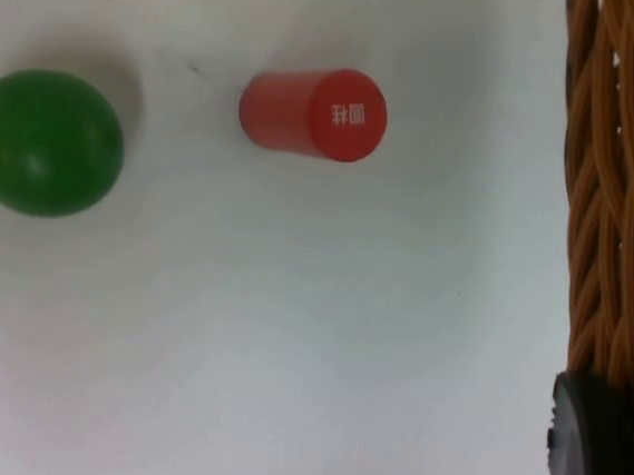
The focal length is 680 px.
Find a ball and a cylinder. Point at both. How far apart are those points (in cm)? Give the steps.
Ball: pixel (50, 141), depth ≈ 19.4 cm
Cylinder: pixel (314, 116), depth ≈ 21.4 cm
Gap in the image plane ≈ 7.4 cm
Depth gap = 21.4 - 19.4 = 2.0 cm
Straight-line distance = √(gap in the image plane² + depth gap²) = √(7.4² + 2.0²) = 7.7 cm
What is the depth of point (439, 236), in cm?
31.8
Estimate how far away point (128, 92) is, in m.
0.24
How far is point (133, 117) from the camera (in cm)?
24.4
